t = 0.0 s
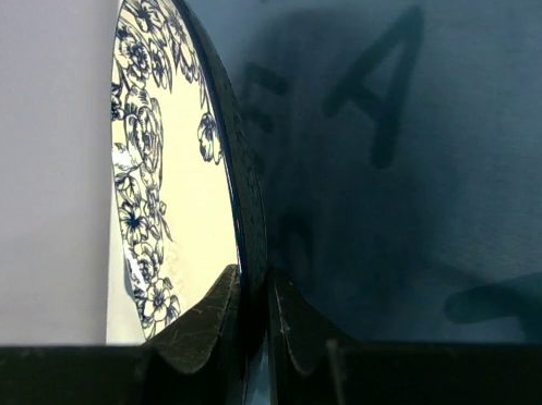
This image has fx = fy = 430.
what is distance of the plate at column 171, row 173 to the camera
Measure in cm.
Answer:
23.0 cm.
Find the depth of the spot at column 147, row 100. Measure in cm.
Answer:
24.4 cm.
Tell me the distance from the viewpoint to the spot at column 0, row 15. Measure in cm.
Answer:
49.8 cm.
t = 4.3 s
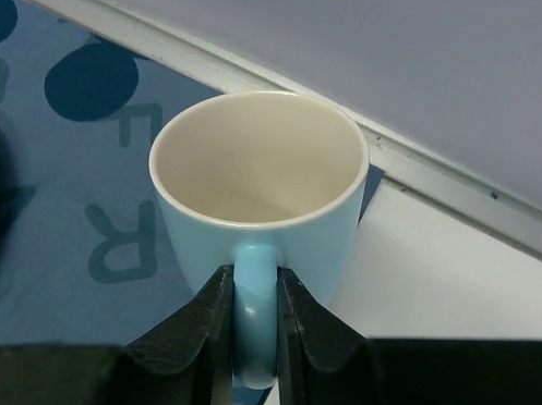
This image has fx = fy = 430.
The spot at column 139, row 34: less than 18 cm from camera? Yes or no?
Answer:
No.
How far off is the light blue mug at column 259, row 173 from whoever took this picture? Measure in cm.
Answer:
20.2 cm.
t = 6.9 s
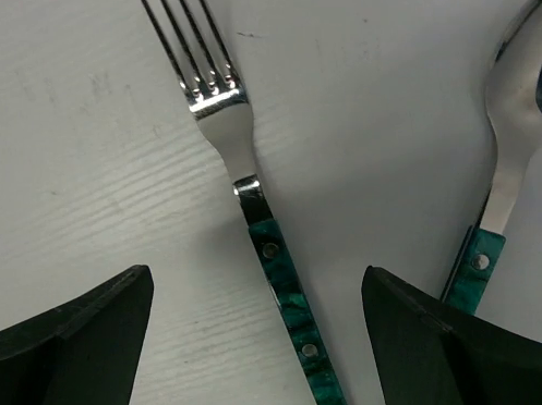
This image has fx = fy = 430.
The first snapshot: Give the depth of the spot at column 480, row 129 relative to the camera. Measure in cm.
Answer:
15.3 cm.
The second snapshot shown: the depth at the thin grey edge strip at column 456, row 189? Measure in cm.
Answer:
29.3 cm.
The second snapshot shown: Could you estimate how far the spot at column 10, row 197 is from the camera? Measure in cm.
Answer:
28.7 cm.
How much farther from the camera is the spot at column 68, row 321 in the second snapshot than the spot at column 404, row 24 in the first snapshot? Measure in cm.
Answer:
7.5 cm.
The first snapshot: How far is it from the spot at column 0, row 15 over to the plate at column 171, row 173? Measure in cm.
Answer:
43.2 cm.
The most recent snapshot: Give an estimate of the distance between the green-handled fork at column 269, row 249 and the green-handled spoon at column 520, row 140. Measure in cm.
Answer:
10.6 cm.
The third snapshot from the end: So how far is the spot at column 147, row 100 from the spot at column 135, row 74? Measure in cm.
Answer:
1.7 cm.
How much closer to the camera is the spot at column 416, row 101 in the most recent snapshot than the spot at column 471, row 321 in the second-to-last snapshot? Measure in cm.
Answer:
8.3 cm.
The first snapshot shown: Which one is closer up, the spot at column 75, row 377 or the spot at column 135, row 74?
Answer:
The spot at column 75, row 377.
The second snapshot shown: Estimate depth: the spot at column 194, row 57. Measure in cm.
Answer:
33.3 cm.
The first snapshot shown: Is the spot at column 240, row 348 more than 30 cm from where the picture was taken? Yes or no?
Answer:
No.
